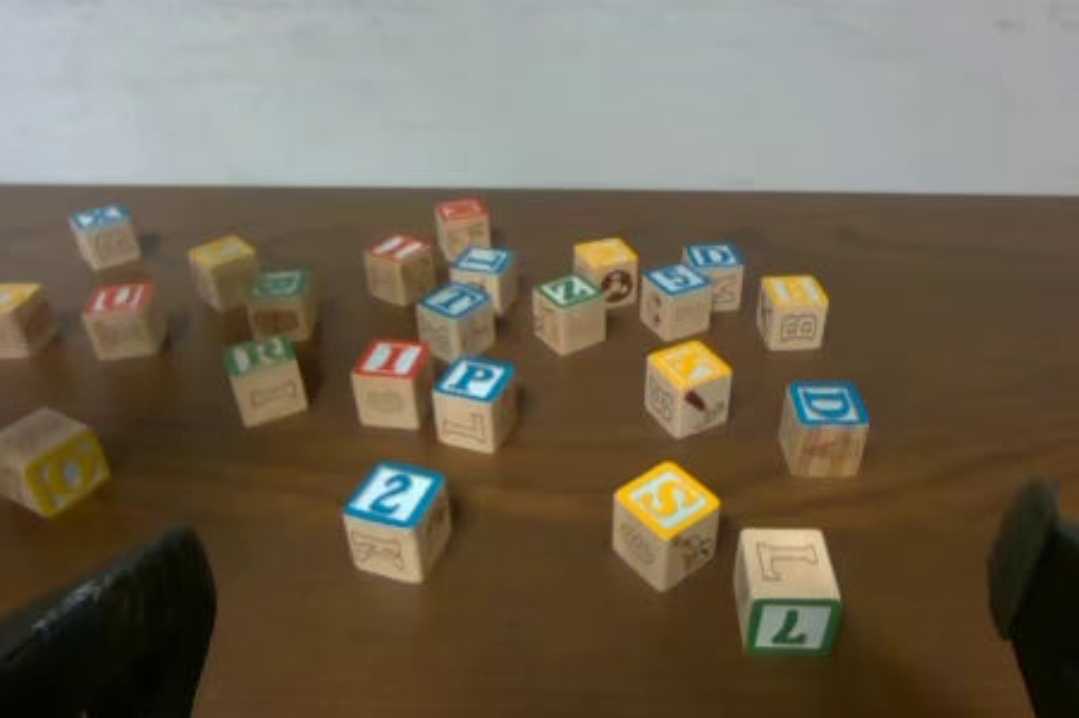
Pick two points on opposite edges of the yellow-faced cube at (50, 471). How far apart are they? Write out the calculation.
Actual span ≈ 4.1 cm
Edges: (22, 421), (69, 504)
Apparent span = √((69 - 22)² + (504 - 421)²) = 95 px
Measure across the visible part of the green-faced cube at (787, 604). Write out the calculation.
Actual span ≈ 4.1 cm
Edges: (787, 530), (787, 654)
Apparent span = 654 - 530 = 124 px
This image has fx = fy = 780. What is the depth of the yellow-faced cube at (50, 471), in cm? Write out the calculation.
Depth = focal length · actual span / apparent span = 780 · 4.1 / 95 = 33.7 cm
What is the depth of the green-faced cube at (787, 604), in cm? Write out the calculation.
Depth = focal length · actual span / apparent span = 780 · 4.1 / 124 = 25.8 cm
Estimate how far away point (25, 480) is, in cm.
30.6
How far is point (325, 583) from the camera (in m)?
0.293
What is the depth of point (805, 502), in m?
0.327
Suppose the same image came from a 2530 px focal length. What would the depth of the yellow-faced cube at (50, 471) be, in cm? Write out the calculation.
Depth = focal length · actual span / apparent span = 2530 · 4.1 / 95 = 109.2 cm
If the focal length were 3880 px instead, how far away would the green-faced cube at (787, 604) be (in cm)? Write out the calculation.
Depth = focal length · actual span / apparent span = 3880 · 4.1 / 124 = 128.3 cm
